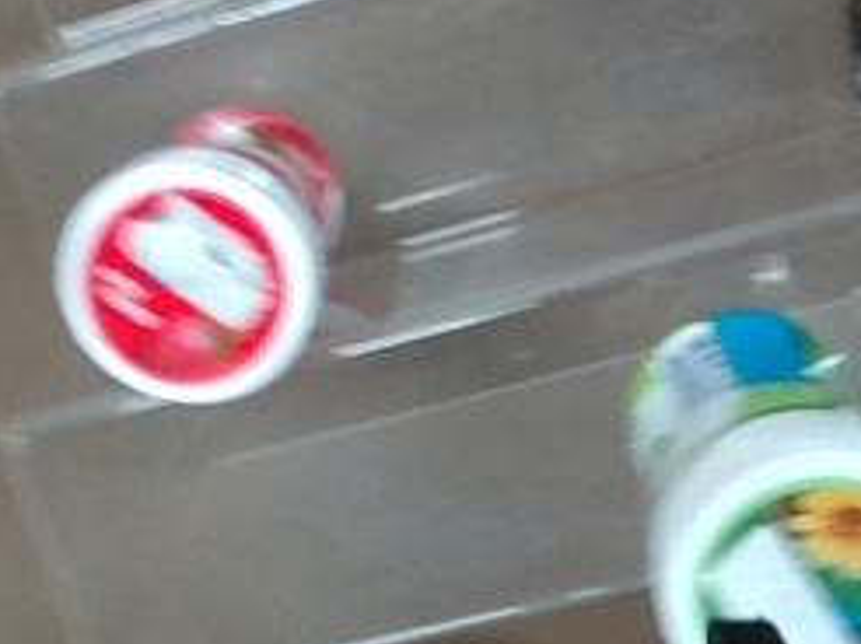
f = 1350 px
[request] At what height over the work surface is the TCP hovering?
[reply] 30.9 centimetres.
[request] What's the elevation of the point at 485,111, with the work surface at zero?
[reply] 0.0 centimetres.
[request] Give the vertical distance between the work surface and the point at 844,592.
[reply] 23.3 centimetres.
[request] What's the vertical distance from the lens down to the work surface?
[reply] 44.9 centimetres.
